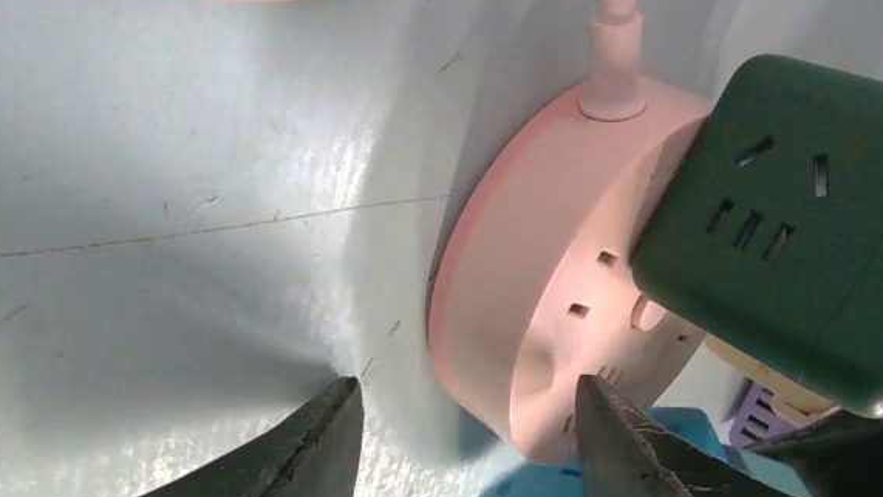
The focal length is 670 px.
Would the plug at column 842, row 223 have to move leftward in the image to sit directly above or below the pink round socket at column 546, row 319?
yes
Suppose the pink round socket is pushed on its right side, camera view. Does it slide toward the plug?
no
